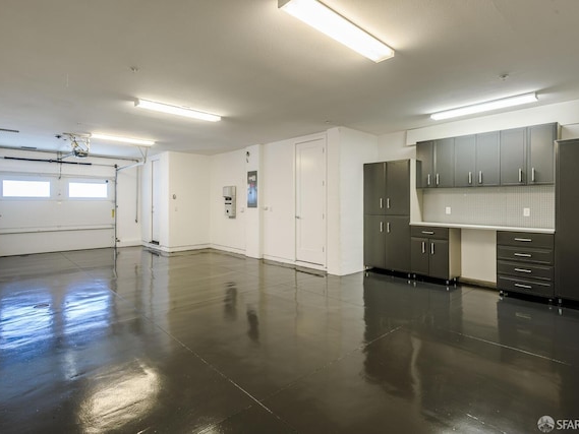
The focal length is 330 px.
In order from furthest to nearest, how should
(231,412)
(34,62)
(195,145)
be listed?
(195,145) > (34,62) > (231,412)

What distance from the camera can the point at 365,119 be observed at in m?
5.56

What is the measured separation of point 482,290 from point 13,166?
10.7m

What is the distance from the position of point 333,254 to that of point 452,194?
236cm

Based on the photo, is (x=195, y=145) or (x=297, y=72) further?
(x=195, y=145)

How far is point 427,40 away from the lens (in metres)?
2.91

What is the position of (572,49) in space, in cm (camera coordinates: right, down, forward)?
(261, -155, 309)

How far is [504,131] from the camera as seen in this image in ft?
16.3

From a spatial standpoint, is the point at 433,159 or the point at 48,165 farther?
the point at 48,165

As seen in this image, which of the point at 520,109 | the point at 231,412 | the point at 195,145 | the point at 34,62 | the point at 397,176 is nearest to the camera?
the point at 231,412

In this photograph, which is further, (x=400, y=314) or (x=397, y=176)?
(x=397, y=176)

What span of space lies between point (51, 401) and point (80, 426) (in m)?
0.41

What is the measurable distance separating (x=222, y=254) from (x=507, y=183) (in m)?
6.39

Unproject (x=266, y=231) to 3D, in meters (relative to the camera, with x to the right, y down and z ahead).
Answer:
(-0.58, 0.35, 7.97)

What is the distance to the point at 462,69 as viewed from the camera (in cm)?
354

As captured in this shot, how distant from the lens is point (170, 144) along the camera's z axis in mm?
7881

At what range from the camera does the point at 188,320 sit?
3670 mm

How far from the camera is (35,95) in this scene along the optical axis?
4204mm

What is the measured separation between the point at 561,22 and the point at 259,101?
3.20 m

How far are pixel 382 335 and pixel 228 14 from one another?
125 inches

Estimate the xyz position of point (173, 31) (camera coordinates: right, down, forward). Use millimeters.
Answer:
(-971, -1557, 2703)

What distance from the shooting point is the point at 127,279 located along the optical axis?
5675mm

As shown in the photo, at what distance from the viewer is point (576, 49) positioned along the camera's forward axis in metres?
3.09
